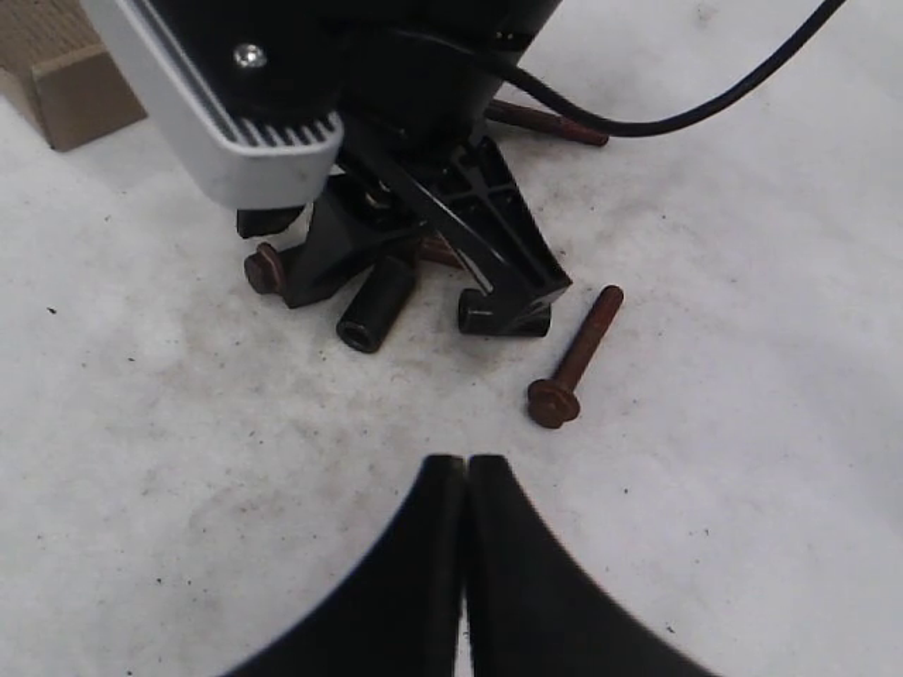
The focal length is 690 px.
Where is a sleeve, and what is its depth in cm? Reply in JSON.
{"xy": [374, 305], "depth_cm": 25.5}
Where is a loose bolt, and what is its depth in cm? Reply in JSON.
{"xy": [576, 360], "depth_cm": 26.7}
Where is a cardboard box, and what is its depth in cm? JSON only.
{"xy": [58, 71], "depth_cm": 24.8}
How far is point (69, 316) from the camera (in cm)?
24.3
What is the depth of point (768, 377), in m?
0.29
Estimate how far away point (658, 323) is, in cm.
29.7
